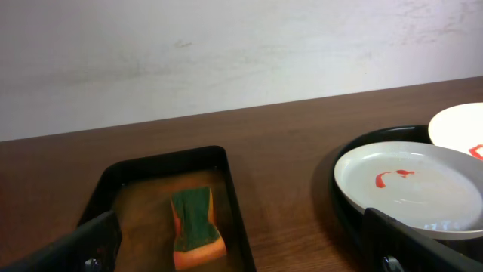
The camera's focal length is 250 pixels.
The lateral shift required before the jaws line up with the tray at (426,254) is 5 cm to the right.
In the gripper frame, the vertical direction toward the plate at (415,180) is down.
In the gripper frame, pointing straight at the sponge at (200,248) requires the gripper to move down.
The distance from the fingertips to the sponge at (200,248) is 19 cm.
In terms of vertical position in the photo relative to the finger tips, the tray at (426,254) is further down.
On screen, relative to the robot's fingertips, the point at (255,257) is lower.
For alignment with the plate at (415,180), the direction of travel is right.
